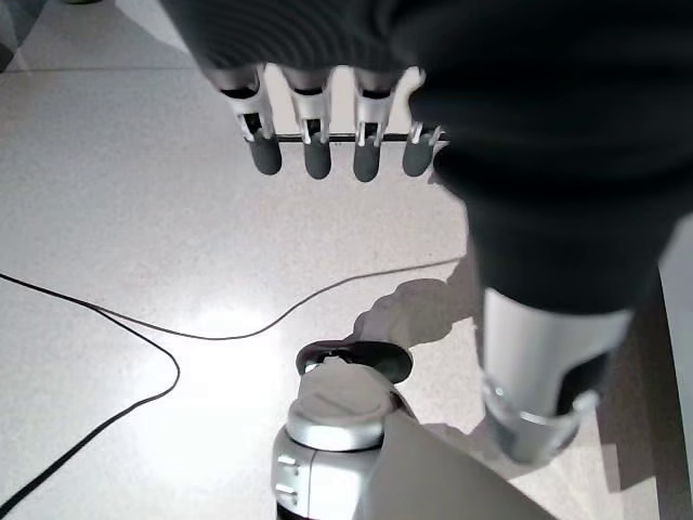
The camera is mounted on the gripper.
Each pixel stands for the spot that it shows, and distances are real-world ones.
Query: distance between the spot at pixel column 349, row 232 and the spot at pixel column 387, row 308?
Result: ~14.8 cm
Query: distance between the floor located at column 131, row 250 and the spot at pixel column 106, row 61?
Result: ~35.8 cm
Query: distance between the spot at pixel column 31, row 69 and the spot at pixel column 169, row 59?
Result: ~25.8 cm
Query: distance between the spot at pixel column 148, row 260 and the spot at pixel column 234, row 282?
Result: ~14.8 cm
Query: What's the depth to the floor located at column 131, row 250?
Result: ~57.1 cm
